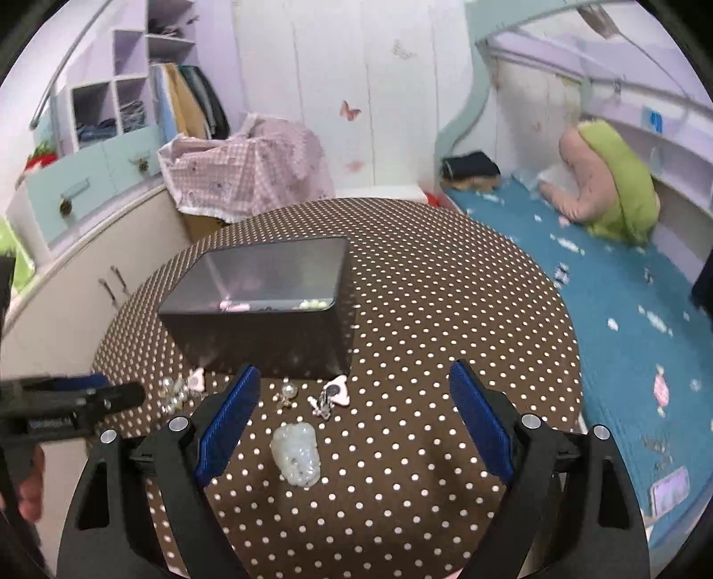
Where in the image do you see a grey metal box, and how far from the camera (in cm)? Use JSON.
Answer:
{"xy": [263, 330], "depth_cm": 16.9}

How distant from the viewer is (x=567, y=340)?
0.19 meters

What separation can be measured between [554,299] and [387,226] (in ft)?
0.82

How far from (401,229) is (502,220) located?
91.8cm

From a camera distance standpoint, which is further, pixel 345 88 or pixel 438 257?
pixel 345 88

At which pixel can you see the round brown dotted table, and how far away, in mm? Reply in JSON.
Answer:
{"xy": [446, 312], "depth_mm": 239}

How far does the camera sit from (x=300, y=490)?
0.13 metres

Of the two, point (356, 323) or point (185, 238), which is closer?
point (356, 323)

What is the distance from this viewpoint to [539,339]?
0.644 ft

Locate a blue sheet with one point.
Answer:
(624, 321)

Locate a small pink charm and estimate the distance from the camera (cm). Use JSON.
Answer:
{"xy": [332, 394], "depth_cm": 17.9}

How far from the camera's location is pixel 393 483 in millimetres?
131

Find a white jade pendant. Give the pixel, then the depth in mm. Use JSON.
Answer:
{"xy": [297, 459], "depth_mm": 142}

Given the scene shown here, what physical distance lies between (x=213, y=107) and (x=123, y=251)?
99.8 centimetres

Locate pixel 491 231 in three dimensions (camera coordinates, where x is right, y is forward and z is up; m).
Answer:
(0.204, 0.356, 0.095)

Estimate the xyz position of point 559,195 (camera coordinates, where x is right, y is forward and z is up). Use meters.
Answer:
(1.092, 1.067, 0.531)

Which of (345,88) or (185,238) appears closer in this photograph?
(185,238)

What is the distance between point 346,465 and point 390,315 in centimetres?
13.8

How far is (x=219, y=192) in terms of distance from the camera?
3.057 feet

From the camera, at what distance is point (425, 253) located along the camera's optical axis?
0.33 metres

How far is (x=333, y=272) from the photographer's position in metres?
0.25

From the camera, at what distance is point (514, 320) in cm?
21.9

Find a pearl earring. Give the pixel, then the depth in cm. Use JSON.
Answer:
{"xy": [288, 394], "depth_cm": 18.3}
